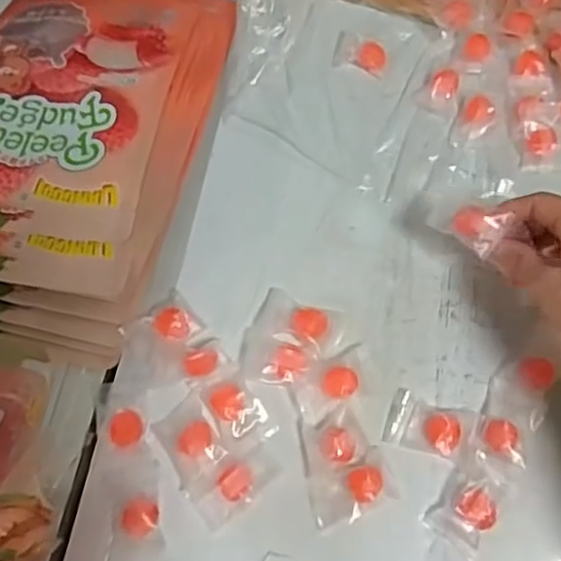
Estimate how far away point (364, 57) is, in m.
0.484
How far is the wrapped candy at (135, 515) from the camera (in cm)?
36.8
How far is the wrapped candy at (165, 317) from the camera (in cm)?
40.7
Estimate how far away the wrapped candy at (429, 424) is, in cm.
39.0
